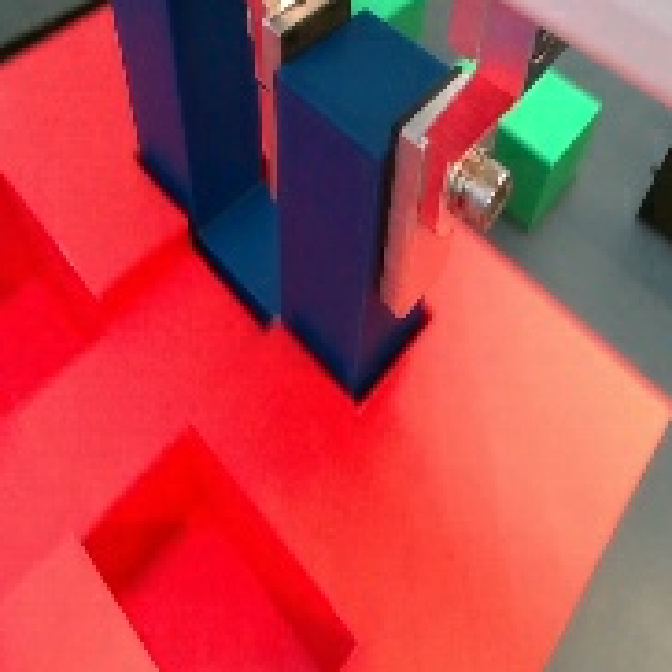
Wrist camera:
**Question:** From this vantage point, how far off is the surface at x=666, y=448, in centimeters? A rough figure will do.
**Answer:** 22 centimeters

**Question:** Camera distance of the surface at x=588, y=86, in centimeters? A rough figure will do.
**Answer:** 32 centimeters

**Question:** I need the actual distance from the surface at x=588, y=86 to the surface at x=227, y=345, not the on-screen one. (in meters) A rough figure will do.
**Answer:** 0.25 meters

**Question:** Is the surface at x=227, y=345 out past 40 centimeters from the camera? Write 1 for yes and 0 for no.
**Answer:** 0

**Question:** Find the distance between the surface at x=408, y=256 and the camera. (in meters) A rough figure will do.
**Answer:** 0.13 meters

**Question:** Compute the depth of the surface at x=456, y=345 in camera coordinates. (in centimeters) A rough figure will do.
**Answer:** 17 centimeters

